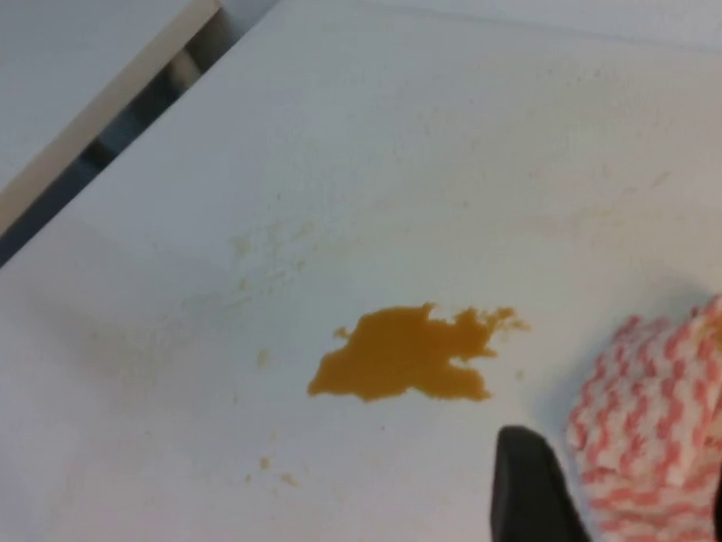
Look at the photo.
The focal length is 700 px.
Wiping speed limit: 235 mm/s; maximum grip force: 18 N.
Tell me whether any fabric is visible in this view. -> Yes, there is some patterned fabric on the right side.
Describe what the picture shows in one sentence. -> A brown liquid is splattered on a pale surface, with a red-and-white patterned cloth at the right and a dark gripper tip at the bottom.
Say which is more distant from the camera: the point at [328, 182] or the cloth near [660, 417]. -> The point at [328, 182].
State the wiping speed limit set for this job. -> 235 mm/s
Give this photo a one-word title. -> Spill
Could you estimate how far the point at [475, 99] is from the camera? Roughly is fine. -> 21 inches.
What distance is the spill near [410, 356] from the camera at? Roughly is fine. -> 16 inches.
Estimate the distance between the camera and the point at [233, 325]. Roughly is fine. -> 19 inches.
